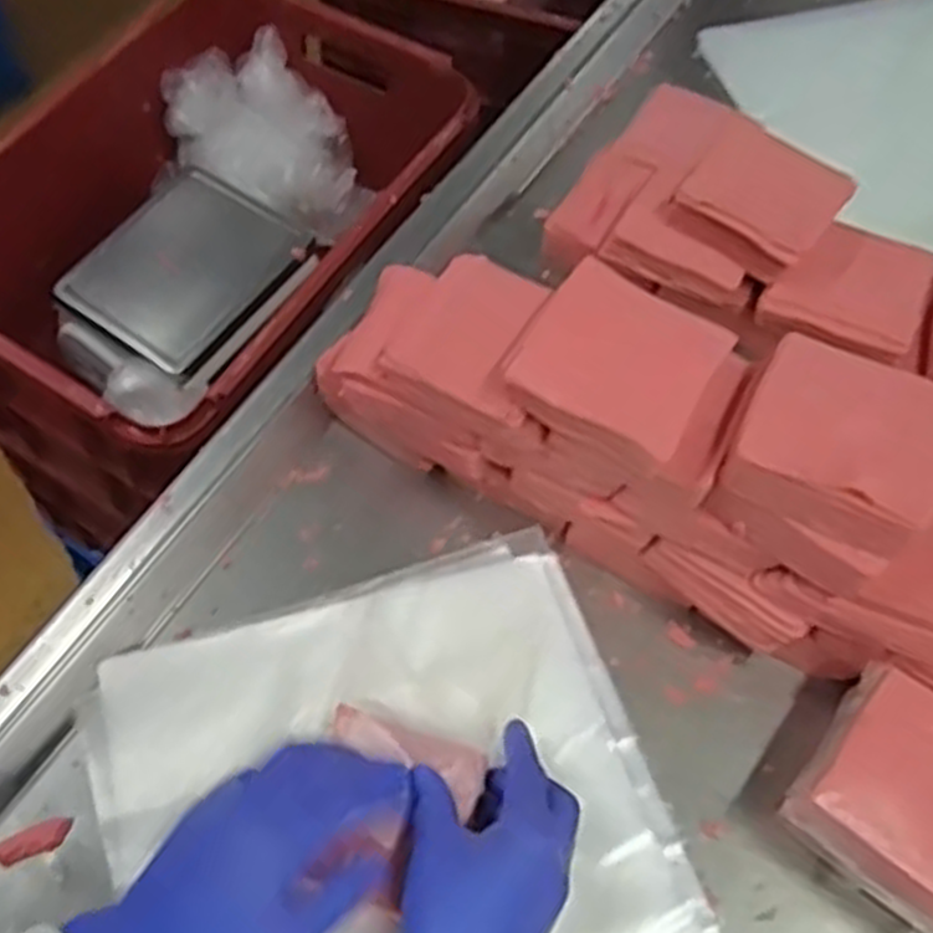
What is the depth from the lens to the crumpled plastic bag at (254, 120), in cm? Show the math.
Edges: (196, 56), (334, 241)
True span across the line of sight ≈ 25.4 cm
Span in pixels = √((334 − 196)² + (241 − 56)²) = 231 px
Focal length ≈ 990 px
Depth = focal length × true span ÷ span in pixels = 990 × 25.4 ÷ 231 = 108.9 cm
